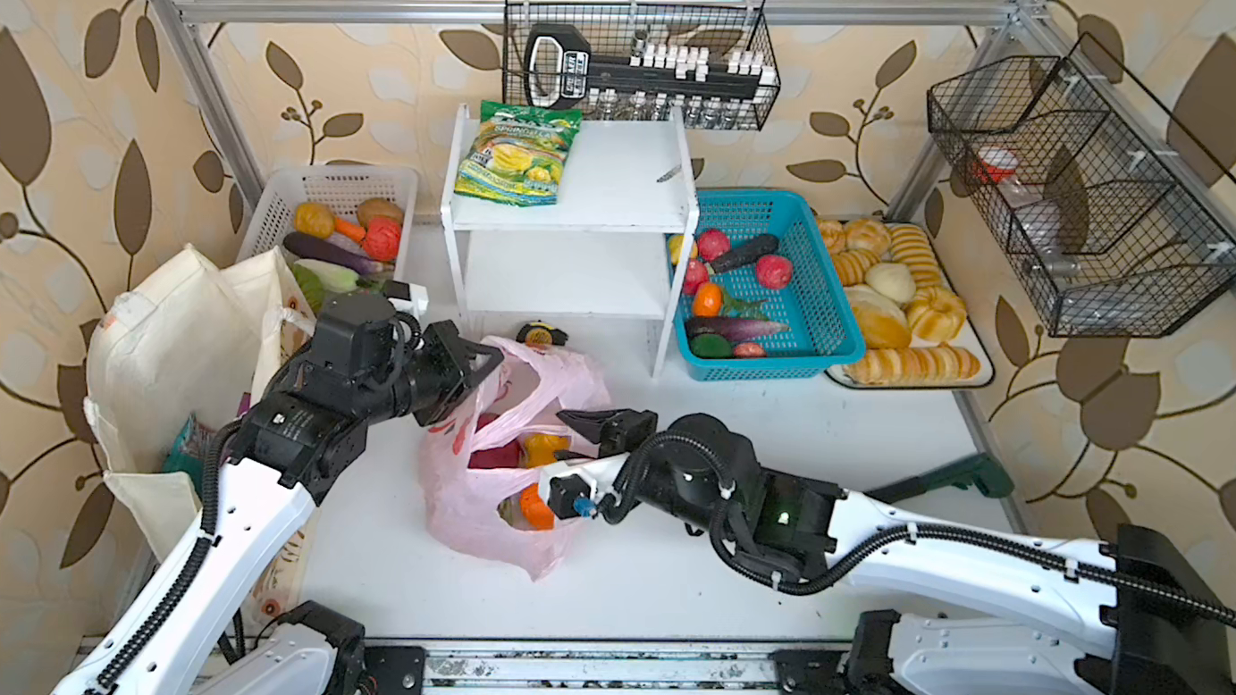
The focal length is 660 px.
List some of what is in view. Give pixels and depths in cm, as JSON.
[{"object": "brown potato", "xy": [310, 221], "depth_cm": 113.9}, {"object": "red tomato", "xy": [382, 237], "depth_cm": 109.1}, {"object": "white plastic vegetable basket", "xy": [270, 223], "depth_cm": 111.5}, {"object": "white two-tier shelf", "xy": [596, 255], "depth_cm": 96.2}, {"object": "purple eggplant", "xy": [303, 246], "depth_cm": 113.6}]
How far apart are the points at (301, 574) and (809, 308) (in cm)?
82.7
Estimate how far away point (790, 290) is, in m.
1.101
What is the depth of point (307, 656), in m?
0.611
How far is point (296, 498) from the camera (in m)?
0.480
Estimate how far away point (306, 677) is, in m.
0.608
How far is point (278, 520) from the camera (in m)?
0.469
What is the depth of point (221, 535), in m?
0.455
